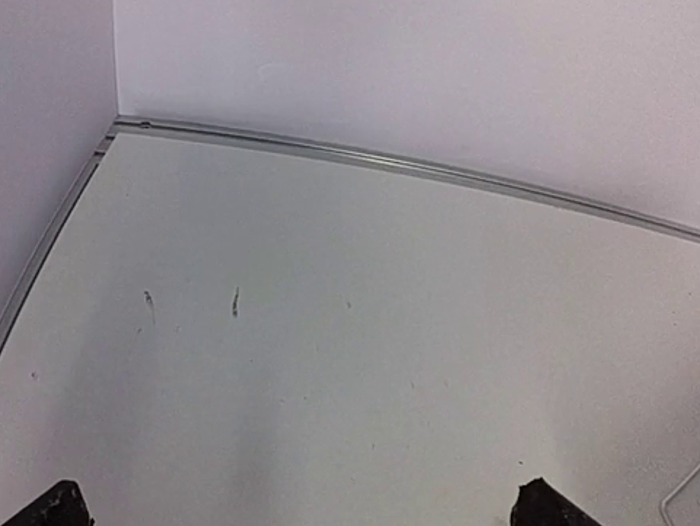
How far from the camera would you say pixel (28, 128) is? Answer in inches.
Roughly 12.4 in from the viewpoint.
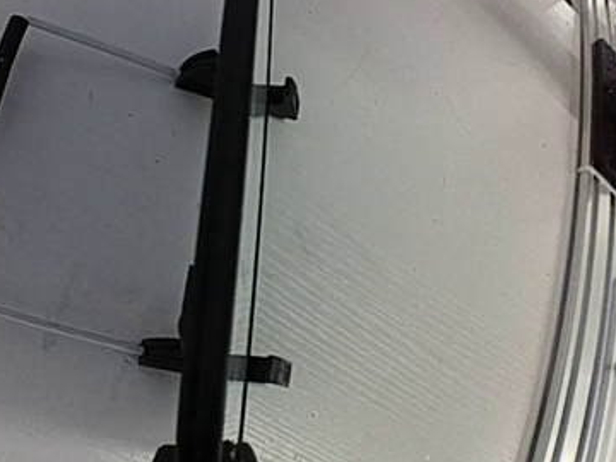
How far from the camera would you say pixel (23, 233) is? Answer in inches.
Roughly 9.9 in from the viewpoint.
